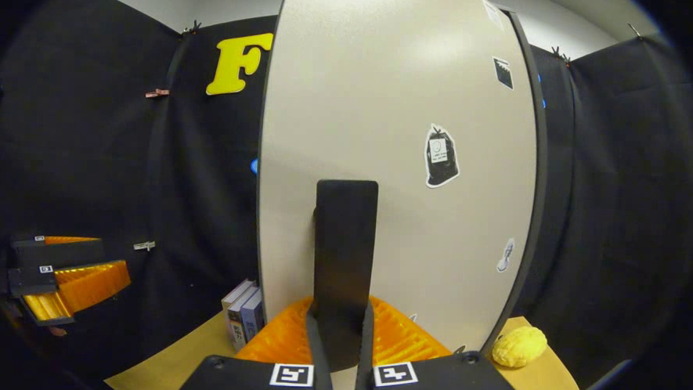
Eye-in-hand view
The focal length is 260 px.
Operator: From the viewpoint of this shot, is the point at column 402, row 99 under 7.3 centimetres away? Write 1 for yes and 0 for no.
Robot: 0
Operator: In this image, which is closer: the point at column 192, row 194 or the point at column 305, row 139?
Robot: The point at column 305, row 139 is closest.
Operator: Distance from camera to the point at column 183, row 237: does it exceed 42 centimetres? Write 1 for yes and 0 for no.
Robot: 1
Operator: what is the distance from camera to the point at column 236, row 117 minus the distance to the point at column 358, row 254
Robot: I'd say 64 centimetres.
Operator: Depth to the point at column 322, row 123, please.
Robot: 14 centimetres from the camera.
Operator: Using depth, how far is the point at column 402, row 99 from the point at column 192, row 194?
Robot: About 86 centimetres.
